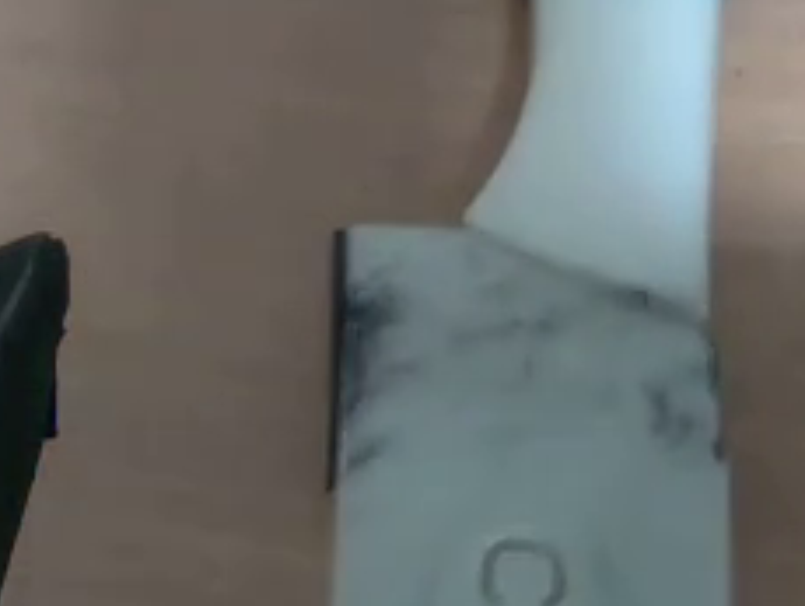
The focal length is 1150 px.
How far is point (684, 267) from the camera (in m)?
0.142
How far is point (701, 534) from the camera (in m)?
0.131
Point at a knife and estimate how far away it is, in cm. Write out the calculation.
Position in the image: (530, 460)
Opposite edges: (336, 287), (704, 293)
Size in pixels = sqrt((704 - 336)**2 + (293 - 287)**2) = 368 px
Actual size ~ 4.5 cm
Depth = focal length * actual size / size in pixels = 1150 * 4.5 / 368 = 14.1 cm
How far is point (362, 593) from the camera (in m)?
0.129
